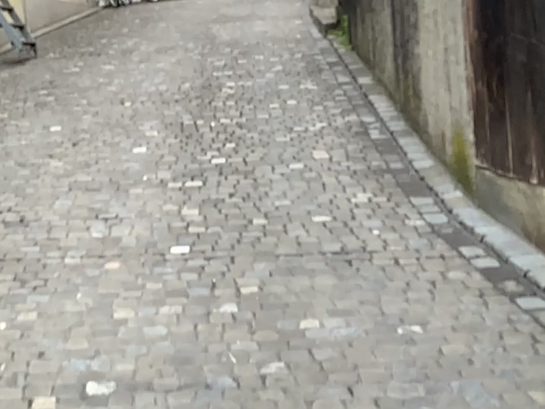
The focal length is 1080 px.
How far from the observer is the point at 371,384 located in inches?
142

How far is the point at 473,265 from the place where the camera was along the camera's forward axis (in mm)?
4707

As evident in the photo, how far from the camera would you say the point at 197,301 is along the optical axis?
14.2 feet

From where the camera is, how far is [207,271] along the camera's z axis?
4680mm

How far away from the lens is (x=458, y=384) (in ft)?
11.9

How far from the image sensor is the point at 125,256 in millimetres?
4922

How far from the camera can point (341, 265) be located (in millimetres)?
4709
